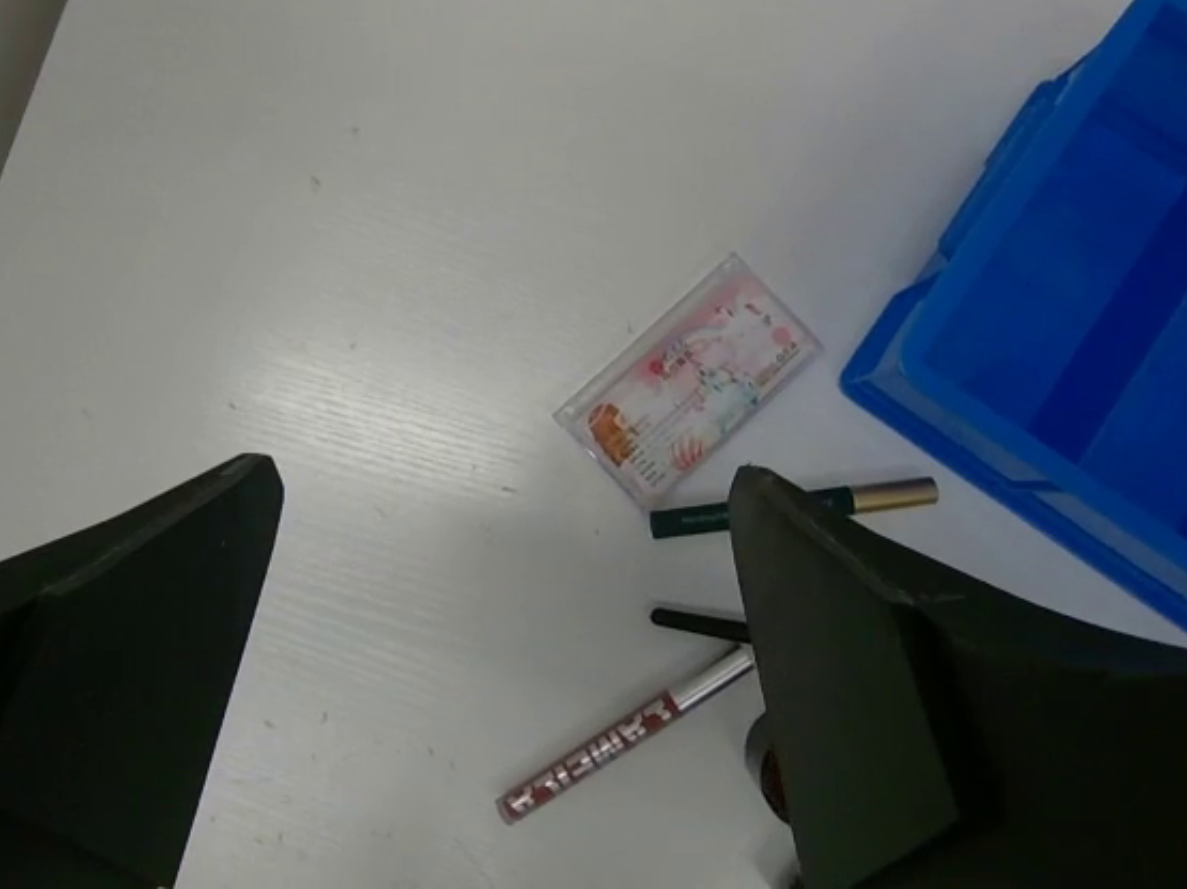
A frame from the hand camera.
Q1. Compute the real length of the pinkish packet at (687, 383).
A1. 11.3 cm

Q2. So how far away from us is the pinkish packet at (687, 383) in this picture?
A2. 38.8 cm

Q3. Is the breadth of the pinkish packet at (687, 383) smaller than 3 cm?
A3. no

